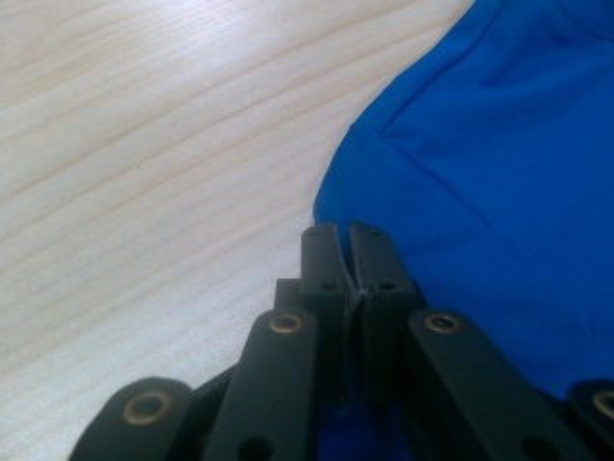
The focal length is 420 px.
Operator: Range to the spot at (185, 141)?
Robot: 13.1 cm
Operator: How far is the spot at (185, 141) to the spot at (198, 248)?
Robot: 3.7 cm
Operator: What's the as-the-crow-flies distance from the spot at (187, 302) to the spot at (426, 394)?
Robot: 7.0 cm
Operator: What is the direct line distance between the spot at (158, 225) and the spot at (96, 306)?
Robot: 2.7 cm
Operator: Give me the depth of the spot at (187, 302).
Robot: 11.2 cm
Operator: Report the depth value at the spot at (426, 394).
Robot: 6.4 cm
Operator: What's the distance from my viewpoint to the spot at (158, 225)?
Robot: 12.0 cm
